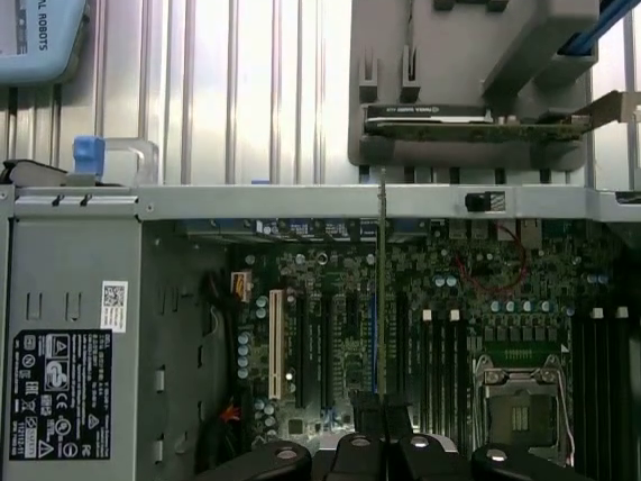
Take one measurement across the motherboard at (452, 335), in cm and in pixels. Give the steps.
Physical size ≈ 27.5 cm
Endpoints: (236, 324), (571, 342)
Size in pixels = √((571 - 236)² + (342 - 324)²) = 335 px
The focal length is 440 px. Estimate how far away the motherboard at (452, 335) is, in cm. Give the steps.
Depth = focal length · physical size / size in pixels = 440 · 27.5 / 335 = 36.1 cm
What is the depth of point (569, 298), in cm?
36.1
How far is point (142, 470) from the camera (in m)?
0.223
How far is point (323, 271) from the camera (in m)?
0.365
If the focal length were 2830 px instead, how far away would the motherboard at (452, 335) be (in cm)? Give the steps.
Depth = focal length · physical size / size in pixels = 2830 · 27.5 / 335 = 232.3 cm
